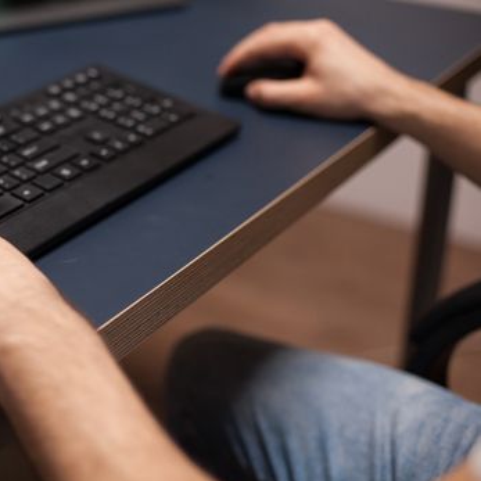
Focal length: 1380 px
[request] How far is the black computer mouse from me, looking through this camera in feet? Digits only.
[reply] 4.3
